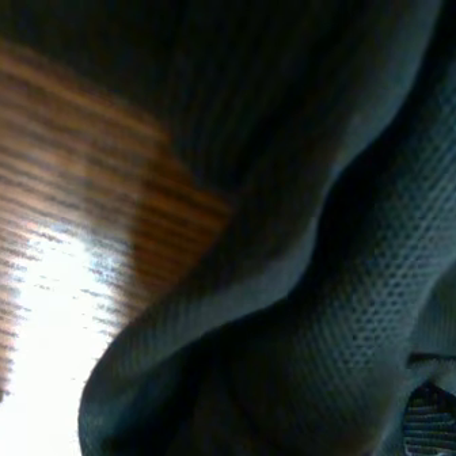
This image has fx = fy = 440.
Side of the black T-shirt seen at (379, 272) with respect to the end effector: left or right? right
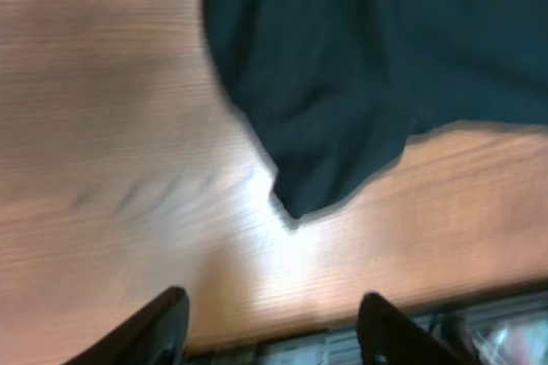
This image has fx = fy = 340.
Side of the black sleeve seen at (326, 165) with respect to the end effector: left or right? right
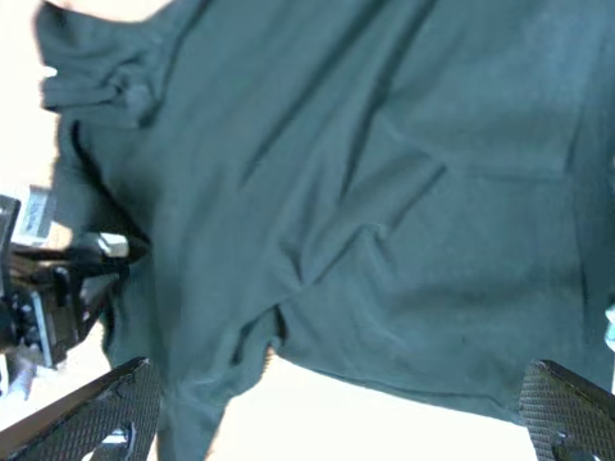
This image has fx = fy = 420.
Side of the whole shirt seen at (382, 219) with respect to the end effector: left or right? right
